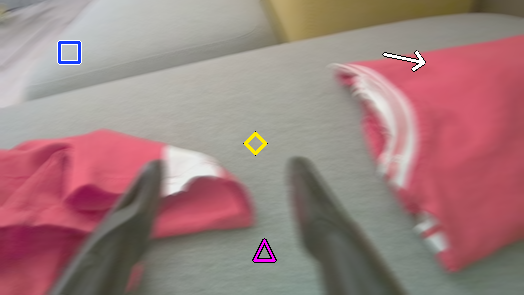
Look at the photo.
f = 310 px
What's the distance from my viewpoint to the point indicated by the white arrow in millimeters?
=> roughly 269 mm
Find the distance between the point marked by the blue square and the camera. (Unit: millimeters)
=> roughly 610 mm
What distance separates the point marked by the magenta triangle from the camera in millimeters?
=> roughly 194 mm
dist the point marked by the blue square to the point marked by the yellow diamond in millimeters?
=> roughly 575 mm
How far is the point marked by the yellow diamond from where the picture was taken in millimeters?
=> roughly 262 mm
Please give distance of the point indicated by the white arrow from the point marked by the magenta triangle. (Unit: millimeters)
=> roughly 203 mm
